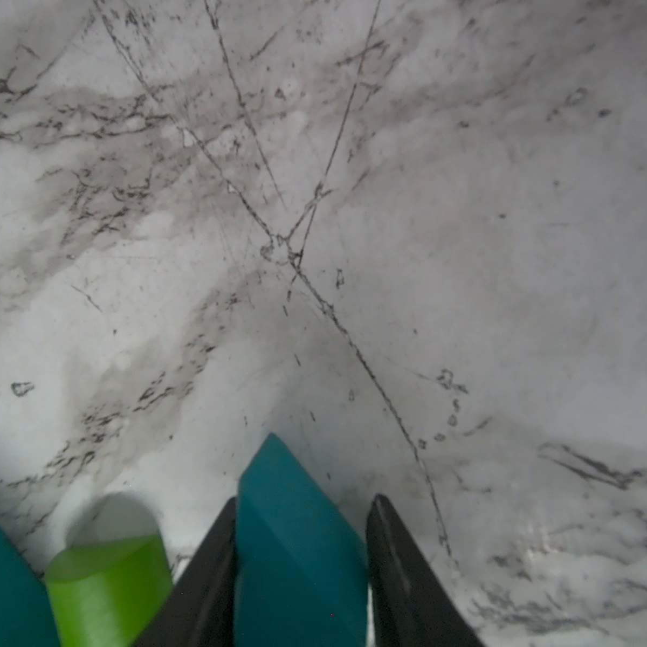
- which way to nudge the arm for the green stub at (107, 583), left or right
- Left
- I'd like the distance from the camera to the green stub at (107, 583). Report lengths in metres.
- 0.101 m
